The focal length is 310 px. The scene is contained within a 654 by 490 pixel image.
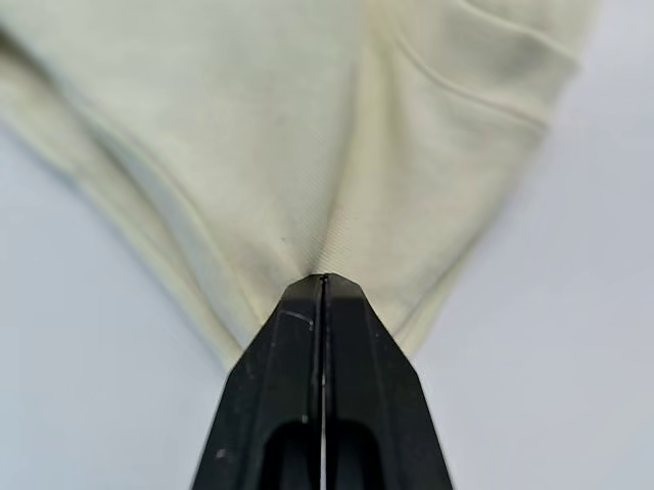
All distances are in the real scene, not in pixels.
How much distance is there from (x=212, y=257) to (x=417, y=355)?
0.237 ft

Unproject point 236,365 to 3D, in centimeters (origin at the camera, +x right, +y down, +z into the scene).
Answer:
(-1.8, 2.0, 6.1)

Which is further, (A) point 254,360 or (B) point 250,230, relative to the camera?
(B) point 250,230

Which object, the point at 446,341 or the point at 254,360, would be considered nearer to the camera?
the point at 254,360

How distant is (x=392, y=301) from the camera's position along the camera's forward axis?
3.91 inches

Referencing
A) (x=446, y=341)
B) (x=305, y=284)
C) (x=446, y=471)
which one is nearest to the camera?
(x=446, y=471)

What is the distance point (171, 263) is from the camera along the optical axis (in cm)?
9.4

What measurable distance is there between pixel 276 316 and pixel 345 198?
4.7cm

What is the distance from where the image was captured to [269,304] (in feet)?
0.29

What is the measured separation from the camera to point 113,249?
9.6cm

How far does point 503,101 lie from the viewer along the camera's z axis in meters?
0.10

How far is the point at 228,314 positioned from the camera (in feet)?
0.30

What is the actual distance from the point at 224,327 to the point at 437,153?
0.09 metres

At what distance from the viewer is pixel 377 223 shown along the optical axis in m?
0.10

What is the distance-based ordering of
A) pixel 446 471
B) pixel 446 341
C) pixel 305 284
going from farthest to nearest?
pixel 446 341 → pixel 305 284 → pixel 446 471

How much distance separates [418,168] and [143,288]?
0.09m

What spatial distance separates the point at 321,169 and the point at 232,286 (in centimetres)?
4.4

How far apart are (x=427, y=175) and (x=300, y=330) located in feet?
0.21

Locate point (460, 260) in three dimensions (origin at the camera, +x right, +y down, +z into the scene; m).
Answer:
(0.044, 0.000, 0.102)

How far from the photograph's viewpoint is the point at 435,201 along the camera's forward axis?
3.94 inches

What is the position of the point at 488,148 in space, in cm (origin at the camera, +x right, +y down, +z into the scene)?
(5.1, -3.6, 9.8)

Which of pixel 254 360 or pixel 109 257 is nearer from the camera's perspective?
pixel 254 360

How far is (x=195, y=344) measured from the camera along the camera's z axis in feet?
0.31
